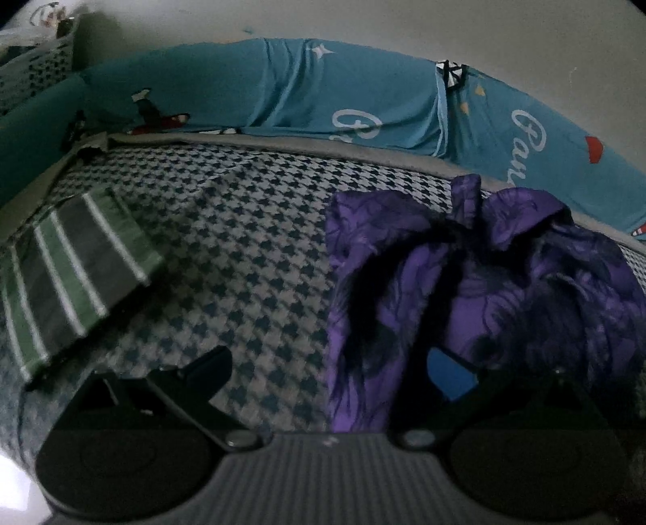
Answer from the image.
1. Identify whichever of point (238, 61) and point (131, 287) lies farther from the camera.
point (238, 61)
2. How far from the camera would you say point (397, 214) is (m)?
0.227 m
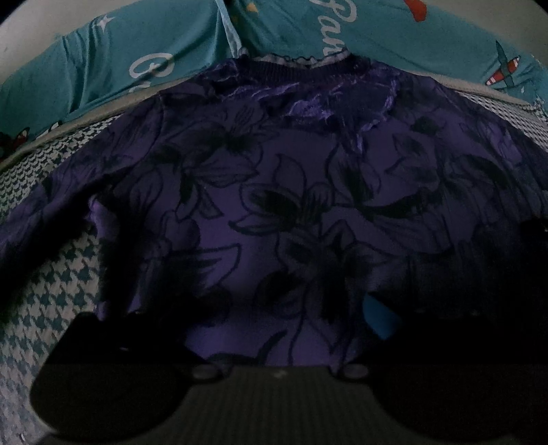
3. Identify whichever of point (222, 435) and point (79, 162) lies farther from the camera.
point (79, 162)
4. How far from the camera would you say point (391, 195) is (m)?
0.188 m
